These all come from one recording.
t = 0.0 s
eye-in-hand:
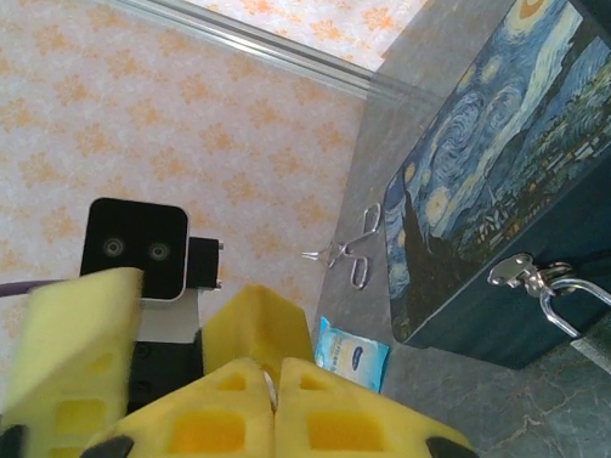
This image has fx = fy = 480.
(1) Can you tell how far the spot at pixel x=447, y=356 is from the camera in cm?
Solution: It's about 35.1 centimeters away.
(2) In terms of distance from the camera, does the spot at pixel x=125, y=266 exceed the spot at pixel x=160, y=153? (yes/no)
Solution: no
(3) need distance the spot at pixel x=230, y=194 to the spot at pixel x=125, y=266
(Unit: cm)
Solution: Around 58.9 centimeters.
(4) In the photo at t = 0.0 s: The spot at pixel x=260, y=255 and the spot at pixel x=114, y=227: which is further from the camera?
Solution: The spot at pixel x=260, y=255 is more distant.
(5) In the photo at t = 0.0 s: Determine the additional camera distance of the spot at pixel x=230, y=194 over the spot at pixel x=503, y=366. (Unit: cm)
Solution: I'd say 49.3 centimeters.
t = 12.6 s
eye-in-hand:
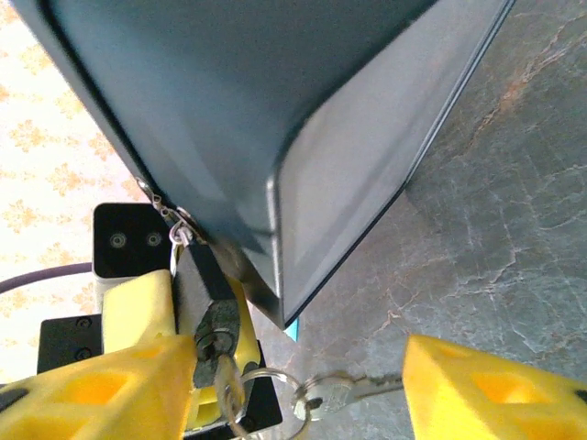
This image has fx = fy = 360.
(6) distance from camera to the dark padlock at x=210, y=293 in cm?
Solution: It's about 9.4 centimeters away.
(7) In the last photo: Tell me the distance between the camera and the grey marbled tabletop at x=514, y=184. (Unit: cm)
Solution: Looks like 15.9 centimeters.
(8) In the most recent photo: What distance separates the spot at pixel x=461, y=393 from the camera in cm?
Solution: Approximately 6.4 centimeters.
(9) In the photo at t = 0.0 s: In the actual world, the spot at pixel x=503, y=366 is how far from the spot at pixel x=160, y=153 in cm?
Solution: I'd say 62.1 centimeters.
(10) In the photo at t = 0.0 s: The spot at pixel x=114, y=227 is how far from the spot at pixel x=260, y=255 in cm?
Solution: ~57.7 centimeters
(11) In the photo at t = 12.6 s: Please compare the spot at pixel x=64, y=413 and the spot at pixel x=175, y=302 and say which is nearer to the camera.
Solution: The spot at pixel x=64, y=413 is nearer.
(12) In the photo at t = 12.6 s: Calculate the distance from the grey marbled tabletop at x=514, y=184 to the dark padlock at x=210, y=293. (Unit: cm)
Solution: Close to 14.1 centimeters.
